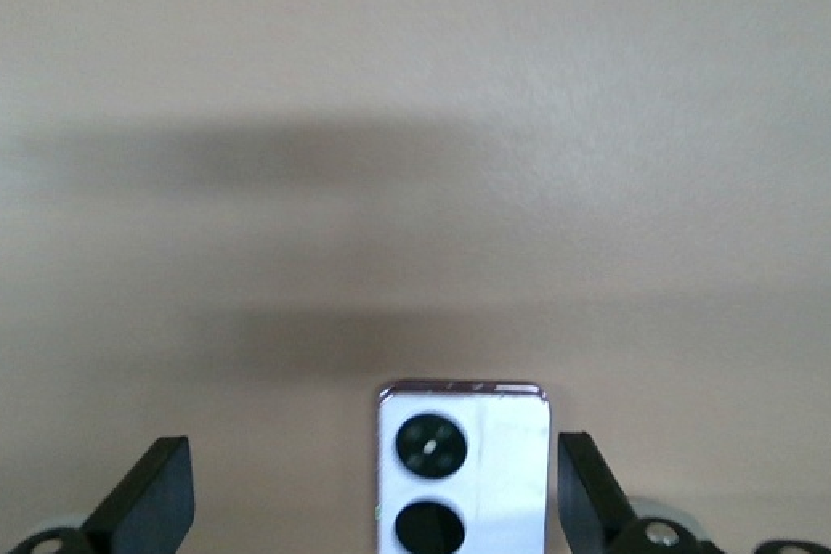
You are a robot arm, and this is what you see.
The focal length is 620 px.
the phone camera range: 268 mm
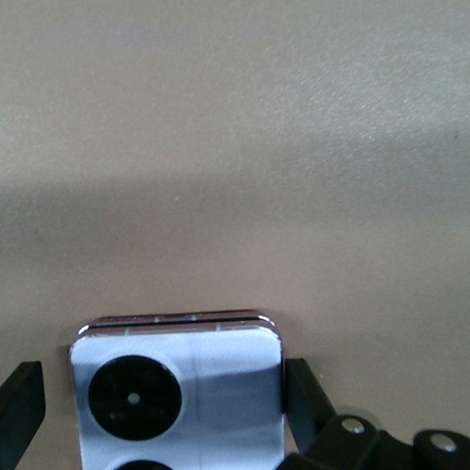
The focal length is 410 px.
the phone camera range: 139 mm
